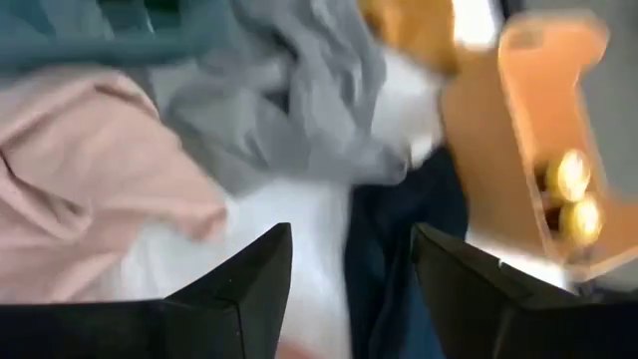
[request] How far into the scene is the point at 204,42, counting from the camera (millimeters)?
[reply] 299 mm
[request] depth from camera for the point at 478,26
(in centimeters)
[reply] 48.6 cm
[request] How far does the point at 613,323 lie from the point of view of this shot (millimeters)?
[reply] 40 mm
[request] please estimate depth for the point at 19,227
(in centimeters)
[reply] 25.4 cm
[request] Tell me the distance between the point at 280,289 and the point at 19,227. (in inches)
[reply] 11.2 in
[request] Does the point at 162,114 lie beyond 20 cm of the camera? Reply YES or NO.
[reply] YES
